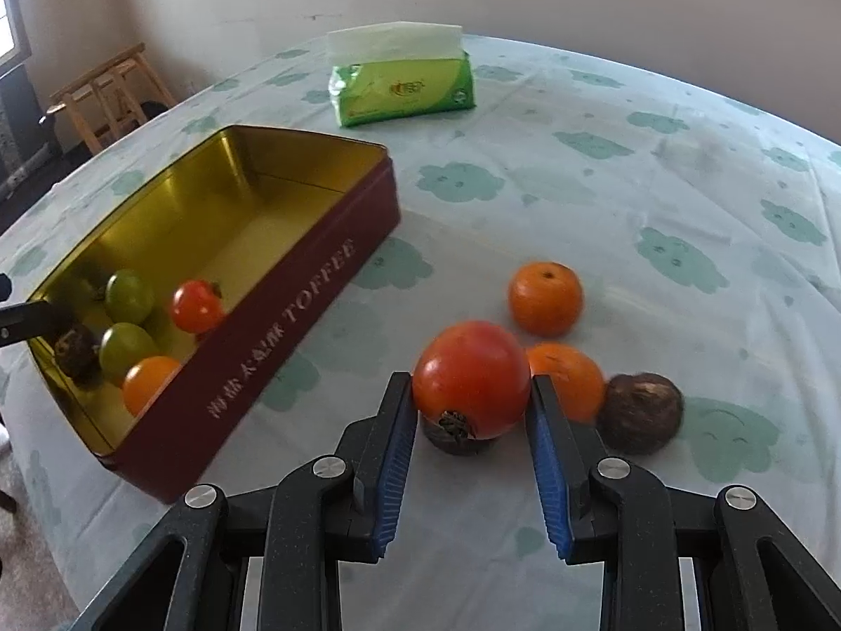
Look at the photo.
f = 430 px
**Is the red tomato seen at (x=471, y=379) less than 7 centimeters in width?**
yes

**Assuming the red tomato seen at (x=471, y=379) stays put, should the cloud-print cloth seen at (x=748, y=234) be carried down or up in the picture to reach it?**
down

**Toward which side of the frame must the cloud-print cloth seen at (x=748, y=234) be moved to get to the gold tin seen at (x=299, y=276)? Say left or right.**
left

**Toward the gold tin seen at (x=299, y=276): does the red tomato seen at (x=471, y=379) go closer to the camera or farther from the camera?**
farther

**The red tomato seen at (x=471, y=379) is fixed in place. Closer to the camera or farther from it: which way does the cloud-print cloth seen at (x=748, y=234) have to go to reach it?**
closer

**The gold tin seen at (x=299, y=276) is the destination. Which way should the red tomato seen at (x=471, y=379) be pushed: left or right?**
left

